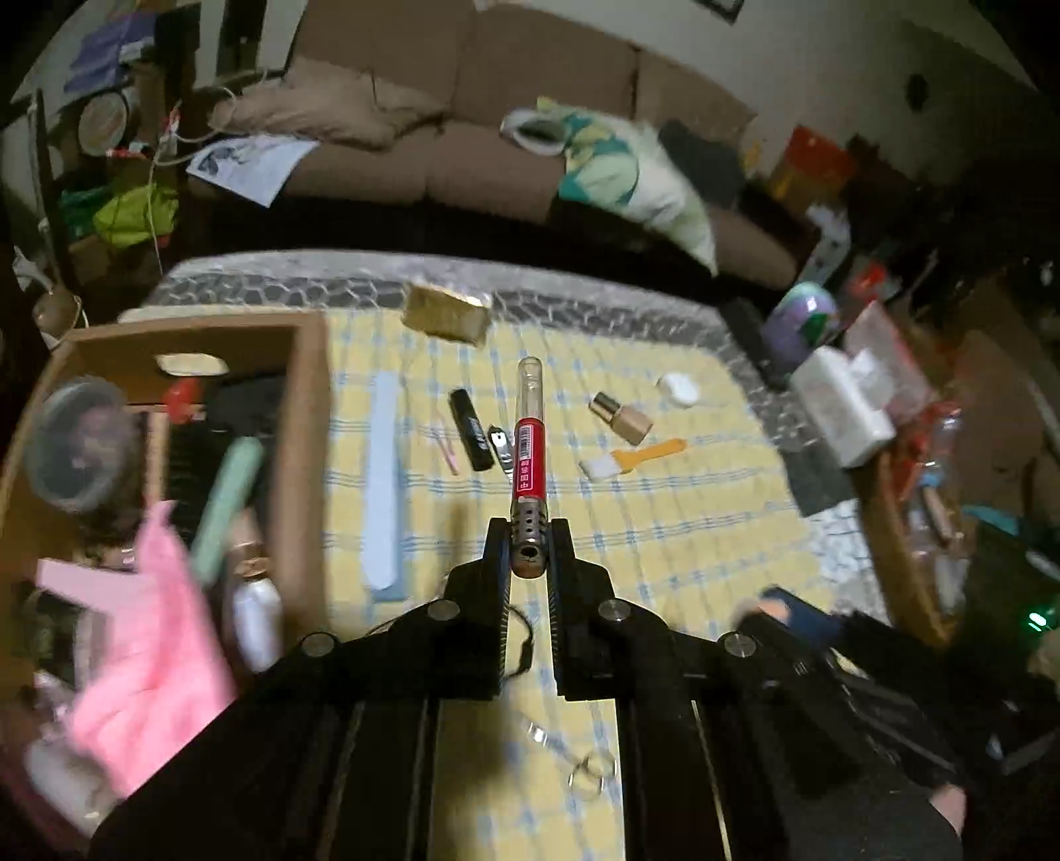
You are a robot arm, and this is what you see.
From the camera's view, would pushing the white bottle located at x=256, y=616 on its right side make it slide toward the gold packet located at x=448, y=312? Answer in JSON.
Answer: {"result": "no"}
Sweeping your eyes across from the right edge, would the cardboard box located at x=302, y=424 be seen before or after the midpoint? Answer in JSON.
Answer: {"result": "after"}
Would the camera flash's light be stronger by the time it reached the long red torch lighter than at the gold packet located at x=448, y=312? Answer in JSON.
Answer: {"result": "yes"}
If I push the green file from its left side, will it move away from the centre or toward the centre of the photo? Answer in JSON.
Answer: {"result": "toward the centre"}
